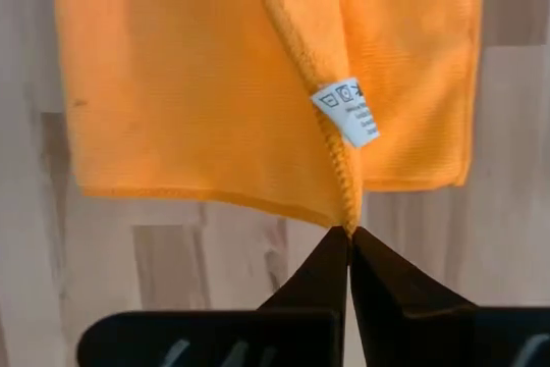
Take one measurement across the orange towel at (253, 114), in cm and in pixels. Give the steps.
Physical size ≈ 20.1 cm
Edges: (67, 114), (471, 114)
Size in the image = 471 - 67 = 404 px
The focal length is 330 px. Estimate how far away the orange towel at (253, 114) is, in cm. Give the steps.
Depth = focal length · physical size / size in the image = 330 · 20.1 / 404 = 16.4 cm
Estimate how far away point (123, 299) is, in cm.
19.3
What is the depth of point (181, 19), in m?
0.155
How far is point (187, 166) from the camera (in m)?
0.167
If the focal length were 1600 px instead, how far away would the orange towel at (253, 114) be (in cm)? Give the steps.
Depth = focal length · physical size / size in the image = 1600 · 20.1 / 404 = 79.6 cm
